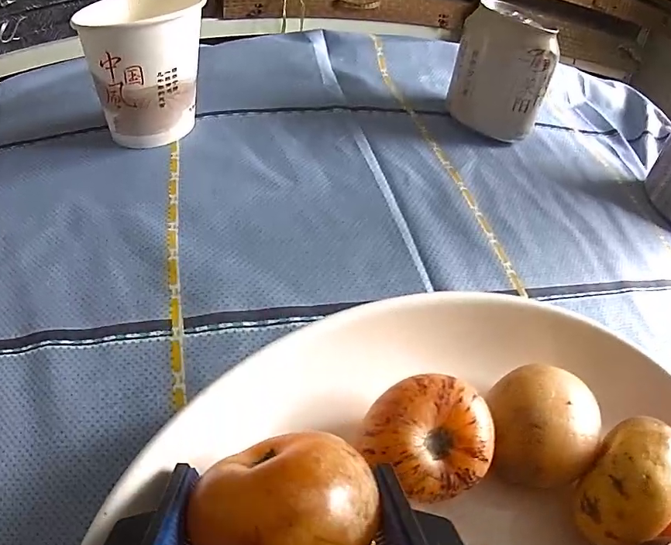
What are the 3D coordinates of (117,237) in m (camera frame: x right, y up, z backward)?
(-0.100, 0.019, -0.205)

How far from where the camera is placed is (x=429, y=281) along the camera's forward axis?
0.211 m

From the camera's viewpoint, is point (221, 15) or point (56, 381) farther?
point (221, 15)

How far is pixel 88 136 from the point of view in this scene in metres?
0.263

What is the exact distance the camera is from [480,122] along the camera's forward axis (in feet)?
0.990

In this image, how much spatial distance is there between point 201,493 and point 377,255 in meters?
0.144

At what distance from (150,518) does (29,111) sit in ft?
1.018

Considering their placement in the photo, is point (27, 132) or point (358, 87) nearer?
point (27, 132)

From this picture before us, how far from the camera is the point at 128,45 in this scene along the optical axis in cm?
20.4

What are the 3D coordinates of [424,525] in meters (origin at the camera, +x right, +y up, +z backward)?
(0.020, -0.051, -0.087)

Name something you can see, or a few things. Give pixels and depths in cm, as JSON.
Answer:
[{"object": "brown pear", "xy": [282, 515], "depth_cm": 8.4}, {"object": "white plate", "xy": [618, 381], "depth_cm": 15.7}]

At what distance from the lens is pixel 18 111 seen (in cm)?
27.5

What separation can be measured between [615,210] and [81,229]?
324 millimetres

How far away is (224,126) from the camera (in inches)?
10.97

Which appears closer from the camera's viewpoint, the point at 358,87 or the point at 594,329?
the point at 594,329

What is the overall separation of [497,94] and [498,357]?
0.657 ft

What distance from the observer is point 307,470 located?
0.299ft

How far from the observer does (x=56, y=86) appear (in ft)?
0.961
